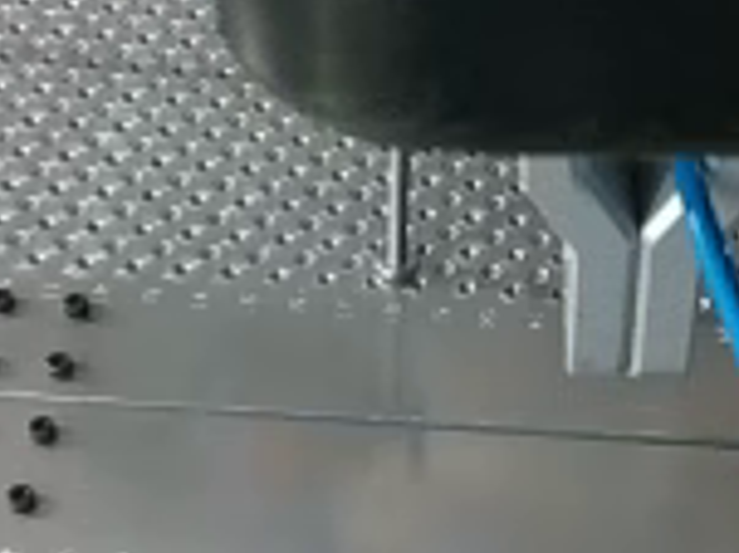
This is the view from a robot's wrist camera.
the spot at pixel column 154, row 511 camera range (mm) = 562
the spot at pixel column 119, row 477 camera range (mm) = 571
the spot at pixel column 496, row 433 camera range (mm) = 582
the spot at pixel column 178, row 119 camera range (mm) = 692
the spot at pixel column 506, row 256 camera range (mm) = 639
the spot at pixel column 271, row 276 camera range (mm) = 633
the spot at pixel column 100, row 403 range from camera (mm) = 592
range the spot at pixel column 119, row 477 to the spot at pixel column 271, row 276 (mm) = 110
